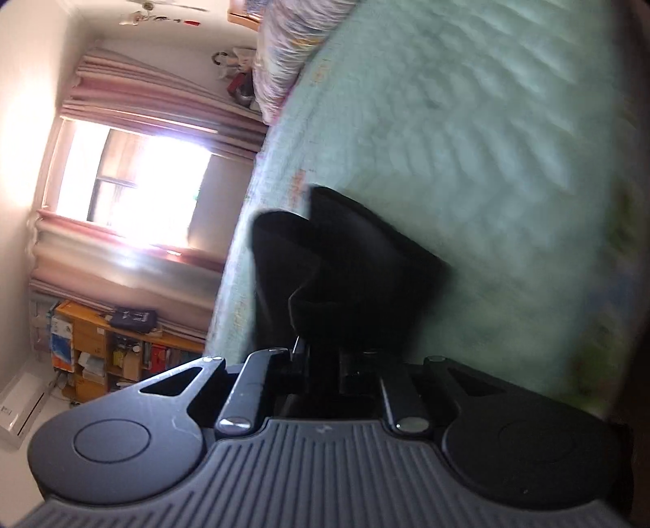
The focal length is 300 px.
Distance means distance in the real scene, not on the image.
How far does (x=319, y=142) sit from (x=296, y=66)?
724 millimetres

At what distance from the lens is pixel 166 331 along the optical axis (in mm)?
2412

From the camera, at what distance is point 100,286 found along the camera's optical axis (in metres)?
2.225

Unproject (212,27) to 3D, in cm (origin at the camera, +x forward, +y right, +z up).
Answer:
(167.0, -85.2, 181.6)

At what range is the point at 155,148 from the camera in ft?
7.716

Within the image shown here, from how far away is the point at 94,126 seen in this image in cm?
209.0

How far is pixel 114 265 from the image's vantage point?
7.439ft

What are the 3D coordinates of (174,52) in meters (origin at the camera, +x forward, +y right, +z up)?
(2.046, -1.389, 1.973)

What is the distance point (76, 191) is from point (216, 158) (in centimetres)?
151.7

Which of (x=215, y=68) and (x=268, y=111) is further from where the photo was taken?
(x=215, y=68)

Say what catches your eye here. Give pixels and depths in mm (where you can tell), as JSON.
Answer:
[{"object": "black garment", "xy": [349, 276]}, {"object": "cluttered wooden shelf", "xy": [102, 345], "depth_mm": 2101}, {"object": "bedspread", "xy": [488, 142]}]

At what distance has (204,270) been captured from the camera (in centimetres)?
252.1

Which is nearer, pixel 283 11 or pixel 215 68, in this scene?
pixel 283 11

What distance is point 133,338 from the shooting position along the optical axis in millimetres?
2250

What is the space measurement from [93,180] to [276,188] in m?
2.721

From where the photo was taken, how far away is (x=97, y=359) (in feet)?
6.922

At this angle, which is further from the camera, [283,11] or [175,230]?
[175,230]

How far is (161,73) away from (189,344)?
2.461 metres
